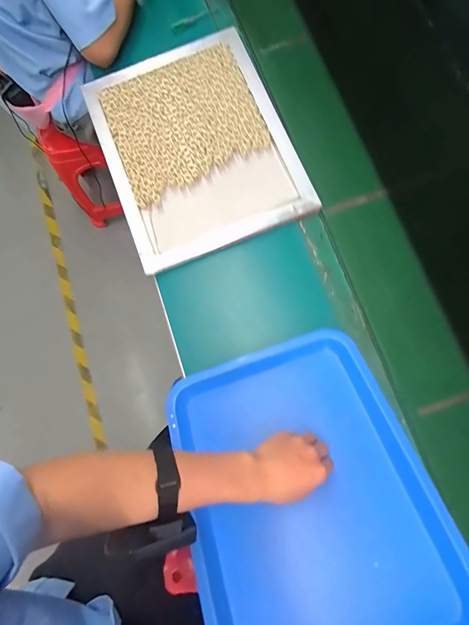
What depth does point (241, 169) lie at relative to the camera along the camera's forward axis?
645mm

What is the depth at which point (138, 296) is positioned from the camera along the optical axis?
6.567 ft

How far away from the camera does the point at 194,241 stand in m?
0.619

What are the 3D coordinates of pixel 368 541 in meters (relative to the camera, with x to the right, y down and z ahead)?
(0.189, 0.322, 0.441)

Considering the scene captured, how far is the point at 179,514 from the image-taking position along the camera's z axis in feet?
1.140

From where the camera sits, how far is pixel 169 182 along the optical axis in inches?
25.41

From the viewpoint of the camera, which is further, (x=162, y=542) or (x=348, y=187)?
(x=348, y=187)

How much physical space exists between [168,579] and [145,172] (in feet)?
3.228

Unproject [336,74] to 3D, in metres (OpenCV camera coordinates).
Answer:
(0.290, -0.678, 0.892)

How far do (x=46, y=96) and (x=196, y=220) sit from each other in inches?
24.81

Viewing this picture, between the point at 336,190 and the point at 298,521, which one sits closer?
the point at 298,521

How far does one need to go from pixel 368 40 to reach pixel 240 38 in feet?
1.297

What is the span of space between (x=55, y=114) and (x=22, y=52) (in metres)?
0.149

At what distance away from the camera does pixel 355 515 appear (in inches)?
18.23

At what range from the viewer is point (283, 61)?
2.335ft

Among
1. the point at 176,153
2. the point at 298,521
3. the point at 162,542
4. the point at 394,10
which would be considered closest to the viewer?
the point at 162,542

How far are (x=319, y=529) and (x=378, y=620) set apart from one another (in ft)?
0.368

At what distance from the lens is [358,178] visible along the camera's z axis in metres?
0.667

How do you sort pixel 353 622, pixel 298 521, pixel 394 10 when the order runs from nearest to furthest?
pixel 353 622 → pixel 298 521 → pixel 394 10

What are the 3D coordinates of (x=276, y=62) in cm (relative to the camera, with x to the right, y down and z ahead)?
(9.6, -56.6, 71.1)

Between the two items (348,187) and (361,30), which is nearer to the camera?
(348,187)

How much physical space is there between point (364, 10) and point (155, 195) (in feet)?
2.397

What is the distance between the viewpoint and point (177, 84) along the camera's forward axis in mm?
677
